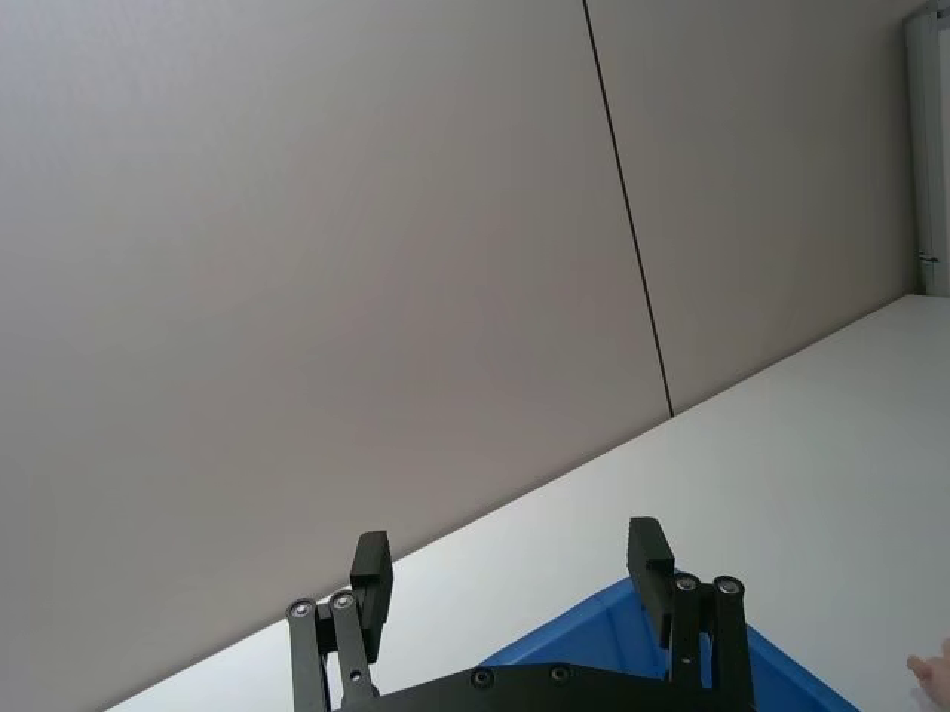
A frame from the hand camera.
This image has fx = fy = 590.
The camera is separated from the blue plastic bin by 354 millimeters.
